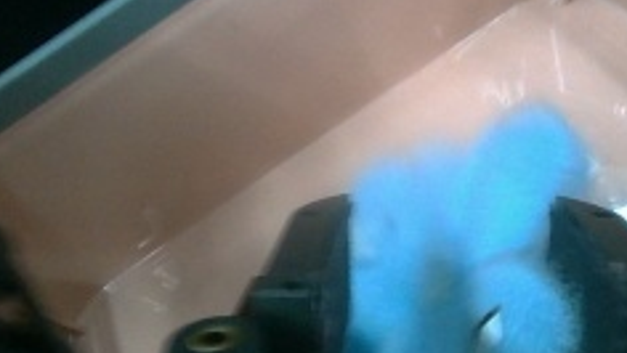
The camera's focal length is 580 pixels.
Q1. Need depth of the surface at x=336, y=131 from the camera. Give it in inches.
A1. About 9.0 inches.

Q2. Which has the larger distance to the camera, the glove at x=455, y=341 or the surface at x=290, y=155?
A2. The surface at x=290, y=155.

Q3. Please compute the straight-line distance between the glove at x=455, y=341 and the surface at x=336, y=131. Give it in inches.
A3. About 5.6 inches.

Q4. Check which of the surface at x=131, y=1 and the surface at x=221, y=128 is farther from the camera.
A4. The surface at x=221, y=128.

Q5. Between the surface at x=166, y=314 and the surface at x=205, y=269, how far is it? Give it in inches.
A5. About 0.9 inches.

